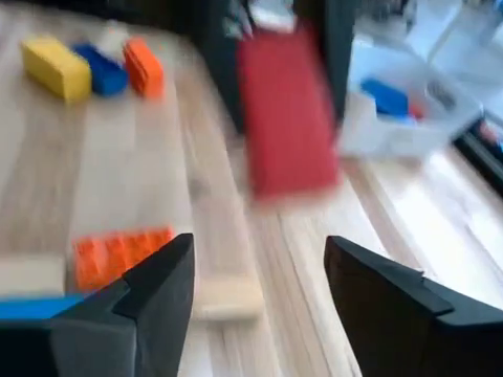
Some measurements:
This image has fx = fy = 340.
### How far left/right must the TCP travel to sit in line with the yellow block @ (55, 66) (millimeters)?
I'd say 169 mm to the left.

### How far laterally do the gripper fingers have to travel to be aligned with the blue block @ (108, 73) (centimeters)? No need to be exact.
Roughly 13 cm to the left for the blue block @ (108, 73).

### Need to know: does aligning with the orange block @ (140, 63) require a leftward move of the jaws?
Yes.

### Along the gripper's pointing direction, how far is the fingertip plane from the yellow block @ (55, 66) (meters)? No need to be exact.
About 0.23 m, forward only.

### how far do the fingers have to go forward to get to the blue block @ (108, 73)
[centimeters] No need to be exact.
It's 26 cm.

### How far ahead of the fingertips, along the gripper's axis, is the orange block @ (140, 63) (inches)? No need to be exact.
Close to 11 in.

